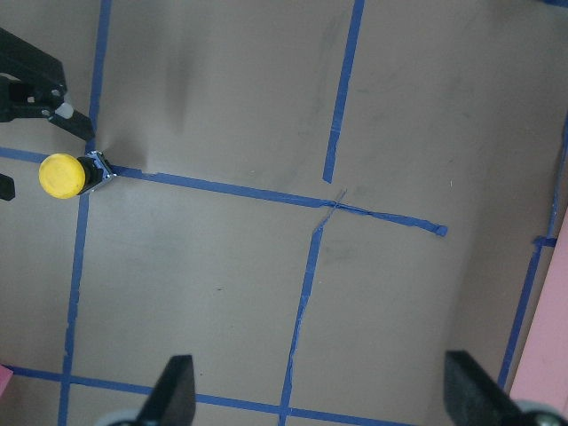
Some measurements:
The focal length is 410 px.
Between the point at column 248, row 185 and the point at column 295, row 259, what's the distance?
[a] 9.2 cm [b] 5.7 cm [c] 3.5 cm [d] 14.9 cm

[a] 9.2 cm

Give the depth of the point at column 248, row 185 relative to the camera.
[a] 28.2 cm [b] 42.5 cm [c] 64.1 cm

[b] 42.5 cm

need distance the point at column 427, row 200 to the point at column 190, row 338
[a] 13.4 cm [b] 29.3 cm

[b] 29.3 cm

Taking depth into account, what's the distance between the point at column 456, row 330 and the point at column 58, row 220?
[a] 20.3 cm [b] 44.2 cm

[b] 44.2 cm

What's the range from the camera to the point at column 456, row 330?
[a] 7.7 cm [b] 25.0 cm [c] 45.2 cm [d] 13.9 cm

[c] 45.2 cm

Could you check if the point at column 550, row 30 is closer to the camera than 20 cm?
[a] No [b] Yes

[a] No

